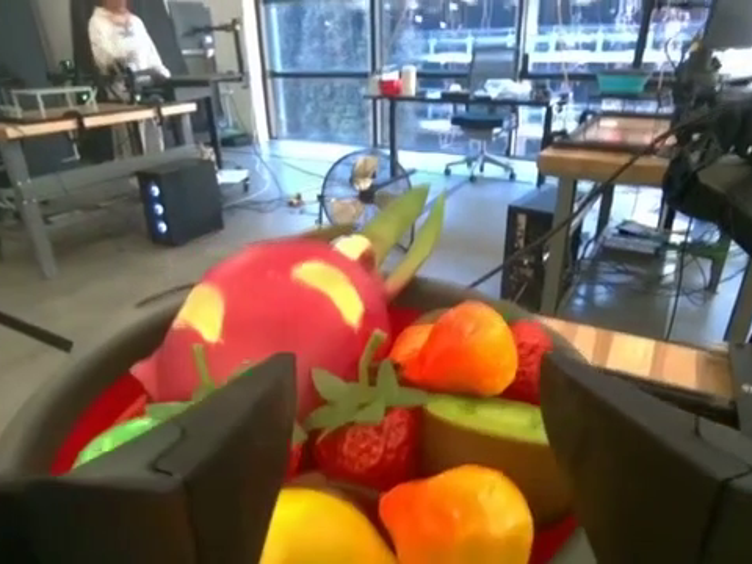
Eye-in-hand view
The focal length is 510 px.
Query: If a banner gradually covered the image from the bottom up, which of the pink-red dragon fruit seen at (276, 315) or the strawberry seen at (359, 439) would be hidden first?
Result: the strawberry
Query: A horizontal line sweeps up the photo from the bottom edge. Which of the pink-red dragon fruit seen at (276, 315) or the strawberry seen at (359, 439) does it touch first?
Result: the strawberry
